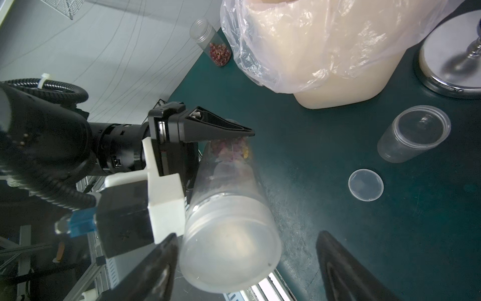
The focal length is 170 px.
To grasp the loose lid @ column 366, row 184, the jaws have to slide right.
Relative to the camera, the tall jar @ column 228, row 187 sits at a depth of 10 centimetres.
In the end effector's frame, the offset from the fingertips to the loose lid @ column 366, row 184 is 22 centimetres right, 12 centimetres down and 20 centimetres forward.
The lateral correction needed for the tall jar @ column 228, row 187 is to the left.
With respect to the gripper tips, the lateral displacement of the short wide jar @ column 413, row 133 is 23 centimetres right.
